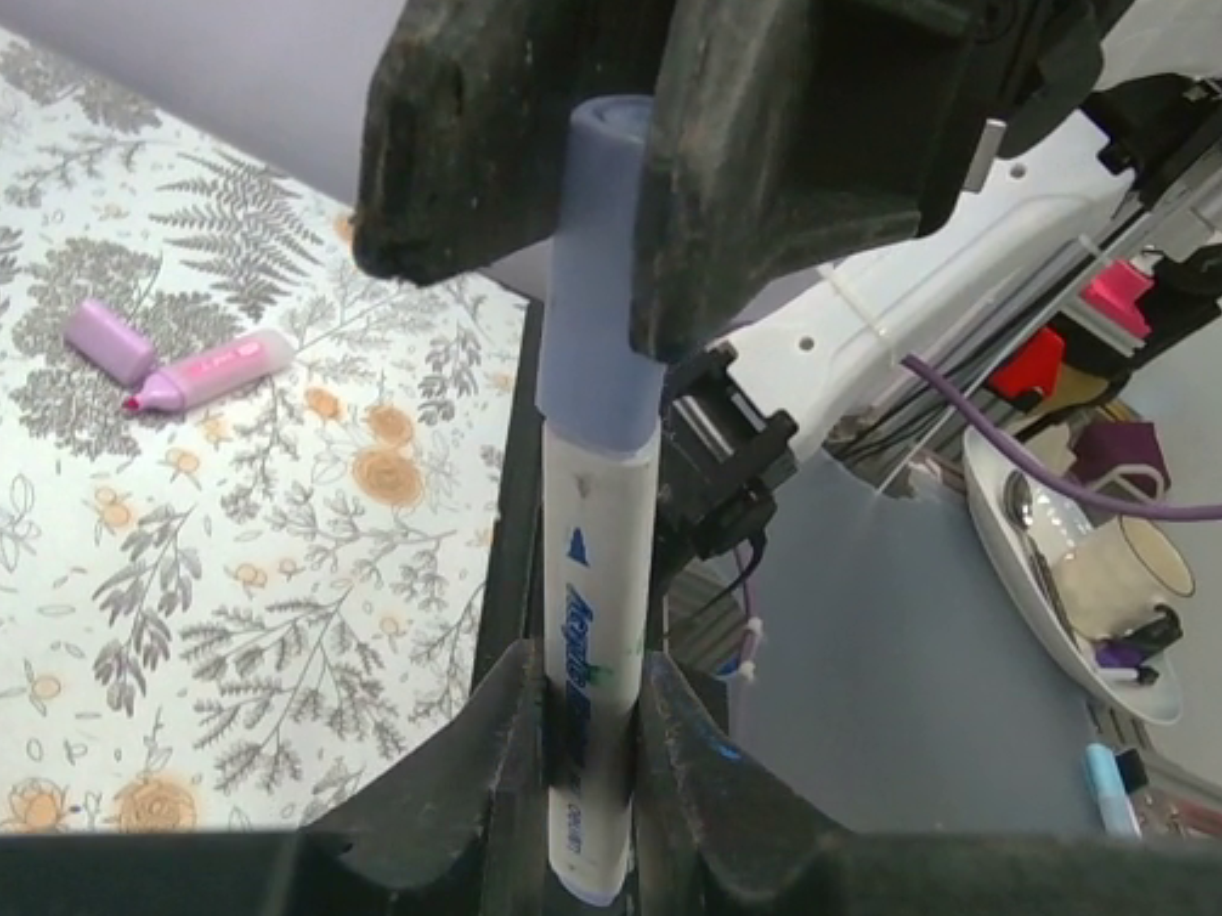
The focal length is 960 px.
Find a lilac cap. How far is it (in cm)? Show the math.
Pixel: (93, 329)
Endpoints: (74, 316), (150, 372)
Apparent span = √((150 − 74)² + (372 − 316)²) = 94 px
True span ≈ 4.3 cm
Distance = focal length × true span / apparent span = 960 × 4.3 / 94 = 43.9 cm
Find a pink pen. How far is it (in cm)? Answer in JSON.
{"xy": [234, 365], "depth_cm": 48.4}
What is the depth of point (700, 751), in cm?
9.8
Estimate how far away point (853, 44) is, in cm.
9.3
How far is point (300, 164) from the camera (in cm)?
66.9
